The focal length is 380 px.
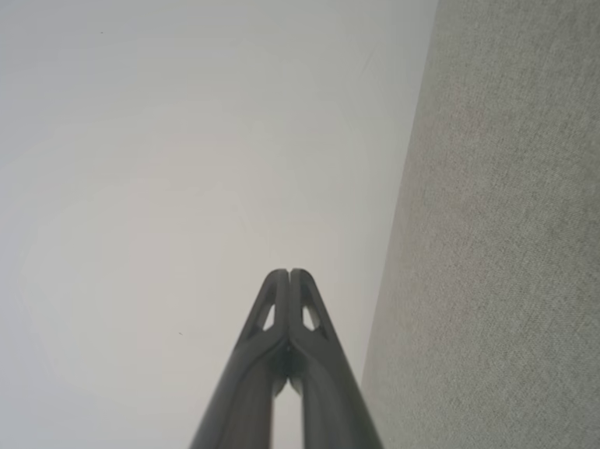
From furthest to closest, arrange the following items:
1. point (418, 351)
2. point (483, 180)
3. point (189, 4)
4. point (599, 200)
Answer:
point (189, 4) → point (418, 351) → point (483, 180) → point (599, 200)

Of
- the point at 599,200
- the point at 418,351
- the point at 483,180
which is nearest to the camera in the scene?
the point at 599,200

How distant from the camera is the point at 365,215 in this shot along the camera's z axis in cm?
62.9

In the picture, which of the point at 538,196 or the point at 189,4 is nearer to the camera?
the point at 538,196

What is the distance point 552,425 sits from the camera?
0.16 m

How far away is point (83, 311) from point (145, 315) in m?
0.10

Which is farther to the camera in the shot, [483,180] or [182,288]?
[182,288]

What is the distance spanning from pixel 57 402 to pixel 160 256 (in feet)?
1.25

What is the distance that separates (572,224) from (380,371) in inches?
11.15

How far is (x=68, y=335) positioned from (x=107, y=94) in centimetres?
41.0

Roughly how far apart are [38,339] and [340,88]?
0.65 meters

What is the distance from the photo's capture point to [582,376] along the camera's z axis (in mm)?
147

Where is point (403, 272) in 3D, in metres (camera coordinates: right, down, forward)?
(0.088, 0.041, 0.333)

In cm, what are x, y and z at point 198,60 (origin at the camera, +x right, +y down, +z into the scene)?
(-13.9, -22.2, 52.4)

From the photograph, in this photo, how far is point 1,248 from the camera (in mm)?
560

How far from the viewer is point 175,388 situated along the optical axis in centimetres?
69.5

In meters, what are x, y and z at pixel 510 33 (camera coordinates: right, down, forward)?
(0.104, -0.095, 0.196)

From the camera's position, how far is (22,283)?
1.923 feet

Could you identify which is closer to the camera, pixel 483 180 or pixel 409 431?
pixel 483 180

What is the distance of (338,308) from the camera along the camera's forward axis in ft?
2.21

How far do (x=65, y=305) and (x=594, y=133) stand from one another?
2.305 ft

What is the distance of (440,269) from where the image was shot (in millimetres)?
261

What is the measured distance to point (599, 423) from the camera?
0.455 feet
